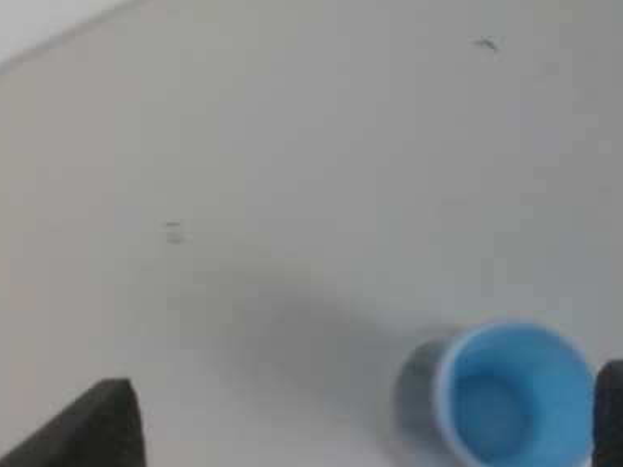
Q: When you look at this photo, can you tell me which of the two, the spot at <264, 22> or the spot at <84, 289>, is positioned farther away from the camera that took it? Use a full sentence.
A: Between the spot at <264, 22> and the spot at <84, 289>, the greater distance from the camera belongs to the spot at <264, 22>.
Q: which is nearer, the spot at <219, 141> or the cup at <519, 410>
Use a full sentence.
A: Comparing the spot at <219, 141> and the cup at <519, 410>, the smaller distance from the camera belongs to the cup.
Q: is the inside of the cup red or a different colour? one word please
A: blue
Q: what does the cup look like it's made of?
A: it looks like it's made of smooth plastic.
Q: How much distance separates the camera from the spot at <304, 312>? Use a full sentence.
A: The spot at <304, 312> sits 41.4 centimetres from the camera.
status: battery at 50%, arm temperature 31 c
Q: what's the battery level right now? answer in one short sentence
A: the battery is at 50%.
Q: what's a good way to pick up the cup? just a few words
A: grip it gently by the rim
